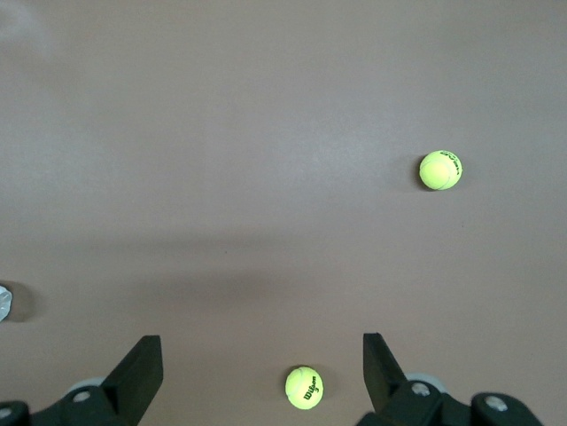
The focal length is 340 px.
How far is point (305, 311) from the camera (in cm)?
64.2
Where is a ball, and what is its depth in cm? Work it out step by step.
Position in the image: (304, 383)
Endpoints: (285, 388), (322, 388)
Span in pixels = 322 - 285 = 37 px
True span ≈ 6.6 cm
Depth = focal length × true span / span in pixels = 340 × 6.6 / 37 = 60.6 cm
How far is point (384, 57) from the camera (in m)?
0.603
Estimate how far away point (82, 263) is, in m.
0.634
